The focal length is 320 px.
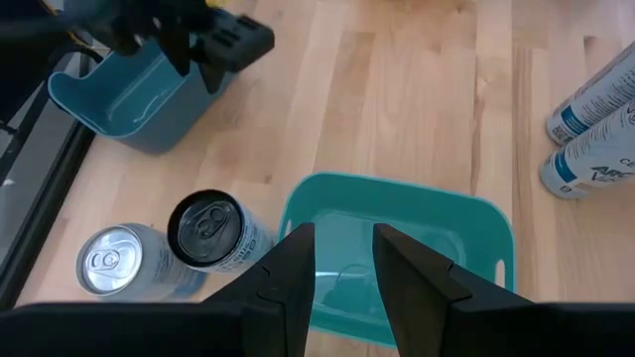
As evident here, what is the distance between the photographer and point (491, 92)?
0.418 metres

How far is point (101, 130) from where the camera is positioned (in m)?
0.370

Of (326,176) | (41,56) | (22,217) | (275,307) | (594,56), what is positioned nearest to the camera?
(275,307)

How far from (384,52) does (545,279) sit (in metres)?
0.341

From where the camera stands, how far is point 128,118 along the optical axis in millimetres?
438

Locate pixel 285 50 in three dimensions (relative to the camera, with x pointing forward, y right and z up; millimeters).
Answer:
(462, -50, 190)

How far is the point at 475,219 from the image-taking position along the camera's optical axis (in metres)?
0.313

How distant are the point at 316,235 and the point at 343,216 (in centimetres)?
3.9

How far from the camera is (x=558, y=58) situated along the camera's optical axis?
1.410 feet

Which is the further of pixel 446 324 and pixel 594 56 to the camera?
pixel 594 56

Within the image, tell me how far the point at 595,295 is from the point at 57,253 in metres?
0.604

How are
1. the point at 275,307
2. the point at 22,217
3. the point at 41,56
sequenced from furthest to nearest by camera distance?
1. the point at 41,56
2. the point at 22,217
3. the point at 275,307

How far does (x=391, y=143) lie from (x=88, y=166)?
0.394 meters

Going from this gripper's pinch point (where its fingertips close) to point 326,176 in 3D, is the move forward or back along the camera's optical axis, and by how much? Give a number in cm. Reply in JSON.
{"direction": "forward", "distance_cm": 20.1}

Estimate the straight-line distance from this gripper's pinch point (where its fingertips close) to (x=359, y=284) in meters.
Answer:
0.257

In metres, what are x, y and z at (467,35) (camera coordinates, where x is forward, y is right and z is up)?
(0.451, 0.209, 0.208)

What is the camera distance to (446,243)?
353mm

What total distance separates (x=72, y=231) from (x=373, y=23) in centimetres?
48.7

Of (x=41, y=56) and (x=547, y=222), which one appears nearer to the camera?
(x=547, y=222)

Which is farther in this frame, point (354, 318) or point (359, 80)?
point (359, 80)

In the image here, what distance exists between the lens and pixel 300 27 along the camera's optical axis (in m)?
0.475

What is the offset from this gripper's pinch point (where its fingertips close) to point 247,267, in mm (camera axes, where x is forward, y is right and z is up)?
(136, -66, -46)

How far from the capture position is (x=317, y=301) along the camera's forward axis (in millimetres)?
343

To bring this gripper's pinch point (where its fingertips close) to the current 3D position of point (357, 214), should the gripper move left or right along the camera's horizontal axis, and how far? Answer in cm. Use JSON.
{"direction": "right", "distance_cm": 3.3}

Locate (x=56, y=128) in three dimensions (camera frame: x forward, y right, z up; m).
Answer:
(0.434, -0.360, 0.073)

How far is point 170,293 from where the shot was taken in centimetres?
30.1

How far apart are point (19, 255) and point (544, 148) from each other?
0.637 meters
